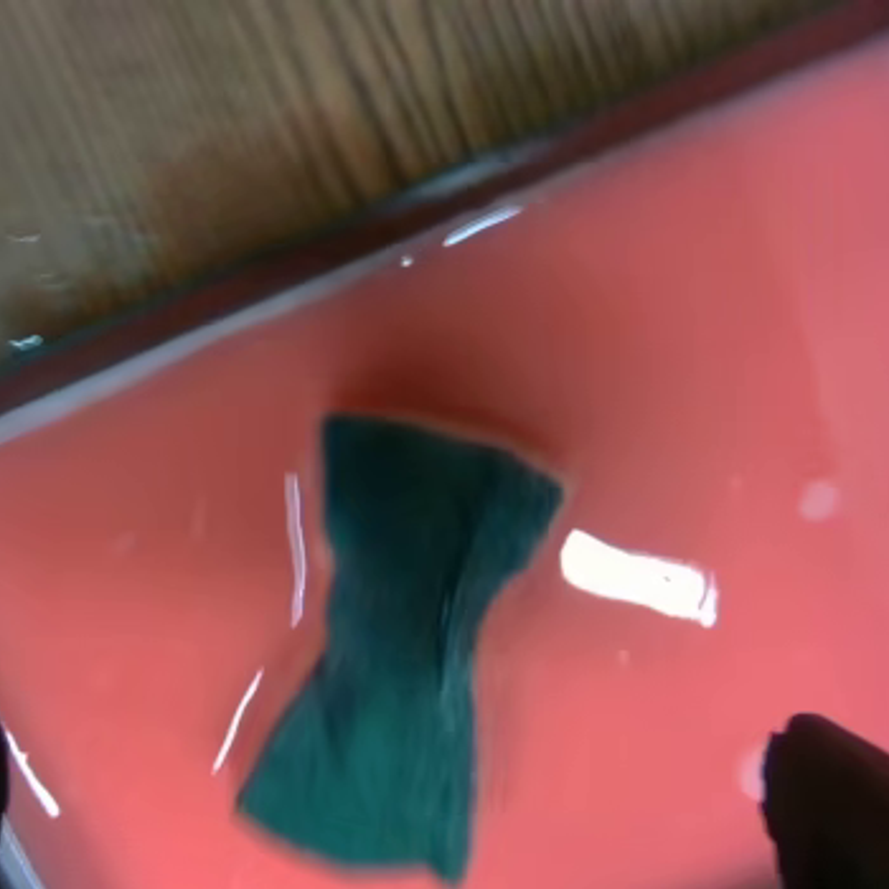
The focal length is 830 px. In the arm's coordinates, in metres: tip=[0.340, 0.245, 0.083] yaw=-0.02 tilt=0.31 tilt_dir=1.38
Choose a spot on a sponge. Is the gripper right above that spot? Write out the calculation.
Sponge: at (440, 506)
Spot straight below the gripper: (365, 584)
Offset right in the image ~ 0.014 m
Offset up in the image ~ 0.016 m
Image right, in the arm's axes = (cos(yaw), sin(yaw)) = (cos(-0.02), sin(-0.02)) = (1.000, -0.020)
Image up, in the arm's axes = (-sin(yaw), cos(yaw)) = (0.020, 1.000)
Move = offset right * image right + offset up * image up = 0.014 * (1.000, -0.020) + 0.016 * (0.020, 1.000) = (0.014, 0.016) m
Goal = tip + move = (0.340, 0.245) + (0.014, 0.016) = (0.354, 0.261) m
Length of the move = sqrt(0.014**2 + 0.016**2) = 0.021 m
Lined up (within 0.02 m)? 0.021 >= 0.02, so no
